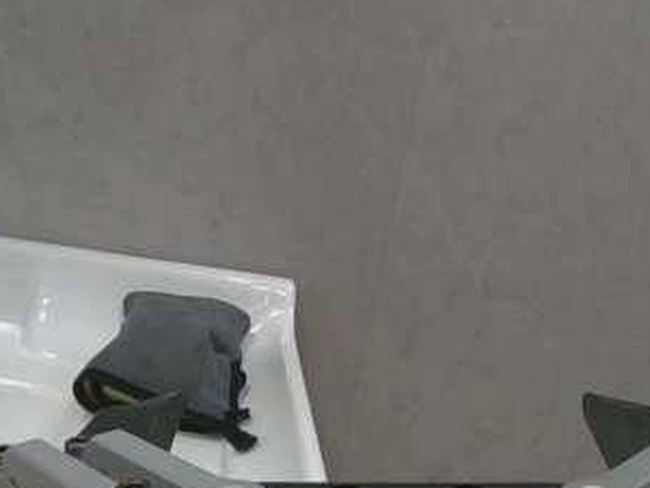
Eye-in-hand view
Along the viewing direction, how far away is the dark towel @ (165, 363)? Approximately 60.9 centimeters.
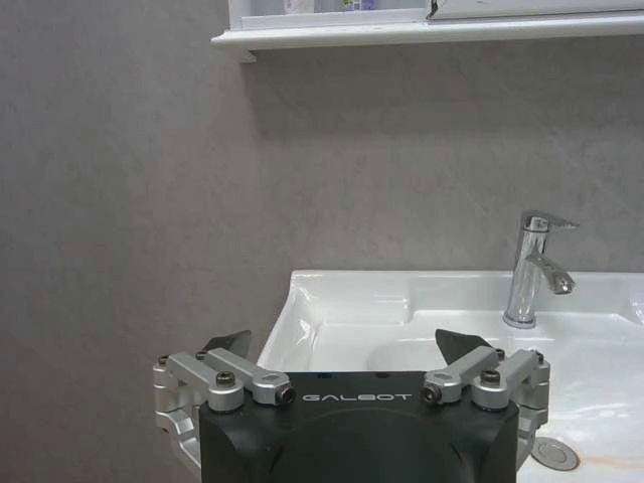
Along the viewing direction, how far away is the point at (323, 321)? Approximately 68.2 centimeters.
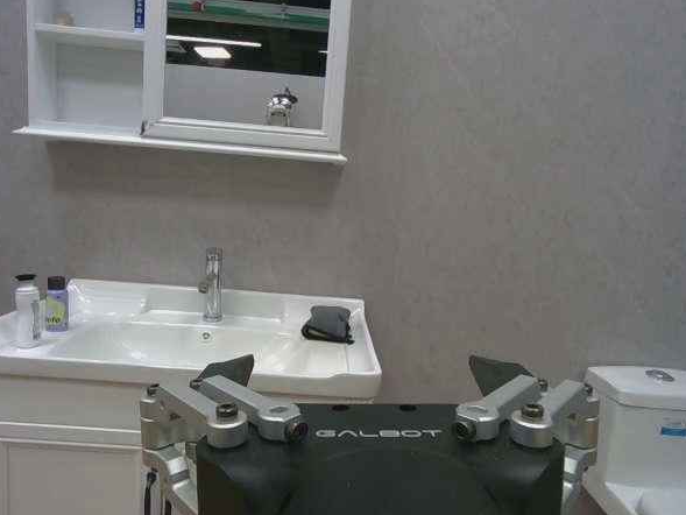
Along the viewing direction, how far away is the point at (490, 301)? Approximately 129.1 centimeters.
